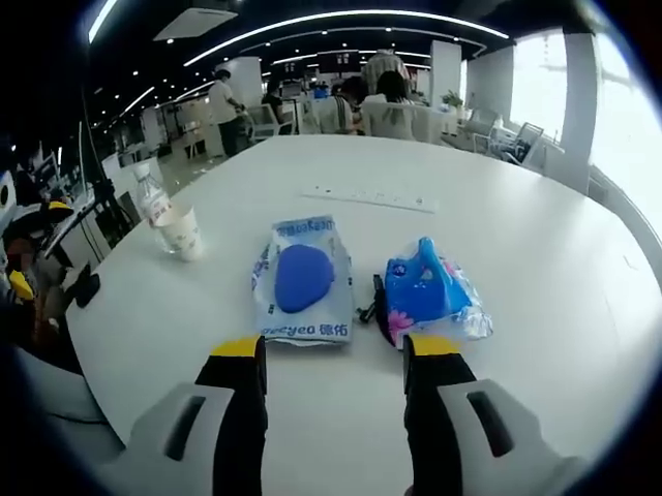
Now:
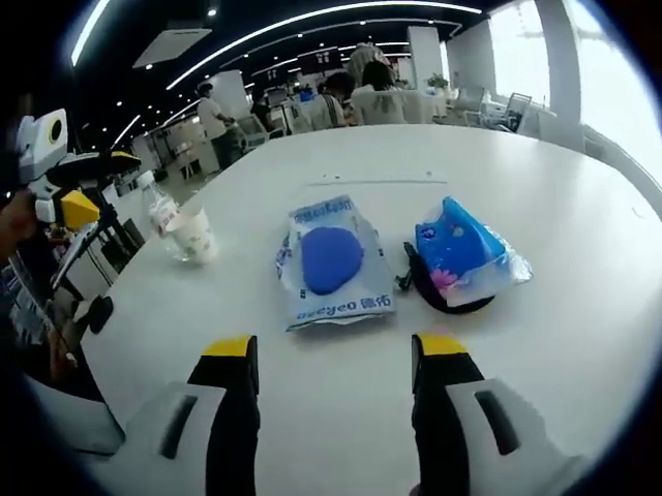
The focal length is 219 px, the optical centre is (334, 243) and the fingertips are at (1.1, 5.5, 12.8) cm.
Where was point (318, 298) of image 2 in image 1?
[283, 315]
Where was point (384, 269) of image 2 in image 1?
[349, 298]
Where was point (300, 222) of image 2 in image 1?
[283, 235]
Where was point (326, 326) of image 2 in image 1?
[285, 345]
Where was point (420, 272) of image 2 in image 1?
[382, 308]
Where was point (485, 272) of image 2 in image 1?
[439, 325]
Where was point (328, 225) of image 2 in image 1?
[307, 244]
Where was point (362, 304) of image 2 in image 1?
[321, 329]
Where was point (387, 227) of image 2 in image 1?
[363, 255]
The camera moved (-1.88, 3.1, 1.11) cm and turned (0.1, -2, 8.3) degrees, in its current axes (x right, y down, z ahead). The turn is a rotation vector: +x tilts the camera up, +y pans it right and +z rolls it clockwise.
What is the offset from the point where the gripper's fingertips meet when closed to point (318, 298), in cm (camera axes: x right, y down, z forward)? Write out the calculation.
In image 1: (283, 315)
Lens distortion: too large to triangulate
Depth ~ 22.1 cm
Right of the camera = (x - centre x) * depth / focal length = (318 - 334) * 22.1 / 219 = -1.6 cm
Down from the camera = (y - centre y) * depth / focal length = (298 - 243) * 22.1 / 219 = 5.6 cm
Offset = (right, down, depth) - fingertips = (-1.6, 5.6, 22.1) - (1.1, 5.5, 12.8) = (-2.7, 0.1, 9.3) cm
Would closing now pinch that exact spot? no
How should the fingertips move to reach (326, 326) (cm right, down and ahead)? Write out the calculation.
In image 1: (285, 345)
Lens distortion: too large to triangulate
Depth ~ 20.2 cm
Right of the camera ~ -0.7 cm
Down from the camera ~ 8.0 cm
Offset = (right, down, depth) - fingertips = (-0.7, 8.0, 20.2) - (1.1, 5.5, 12.8) = (-1.8, 2.5, 7.4) cm
Would closing now pinch that exact spot? no
